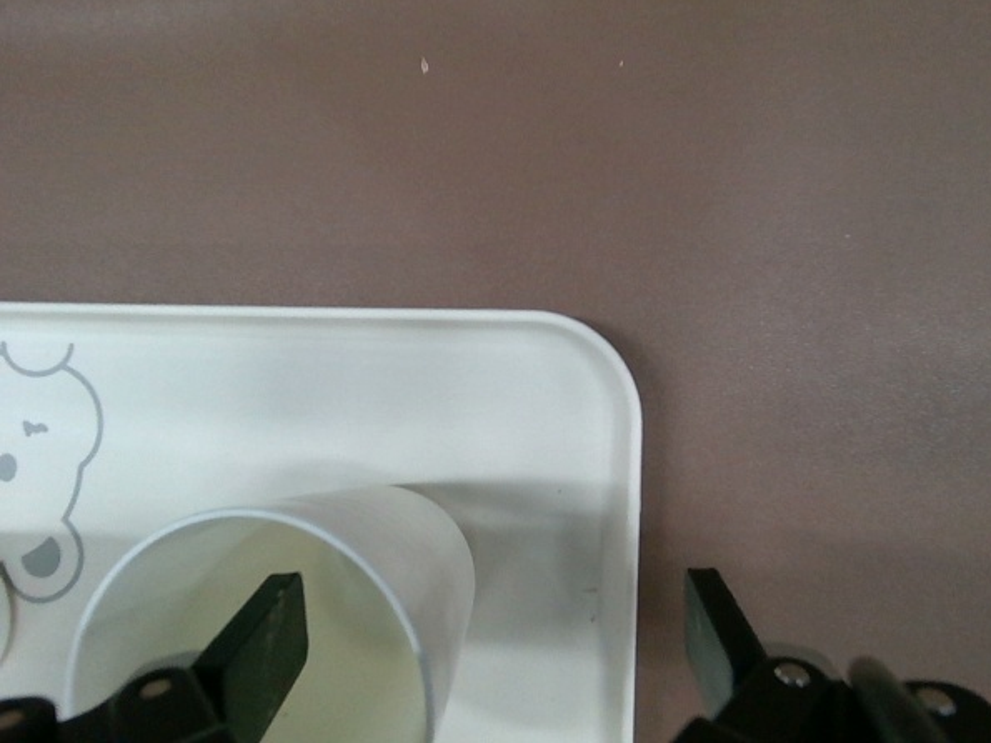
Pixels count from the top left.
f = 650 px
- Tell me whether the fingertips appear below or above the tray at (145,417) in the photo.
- Below
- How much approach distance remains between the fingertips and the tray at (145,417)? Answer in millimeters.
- About 61 millimeters
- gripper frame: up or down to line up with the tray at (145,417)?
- Up
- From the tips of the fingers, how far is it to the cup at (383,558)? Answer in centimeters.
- About 3.5 centimeters
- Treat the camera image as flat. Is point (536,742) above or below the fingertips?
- Below
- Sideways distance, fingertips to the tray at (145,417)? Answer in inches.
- Left by 4.9 inches
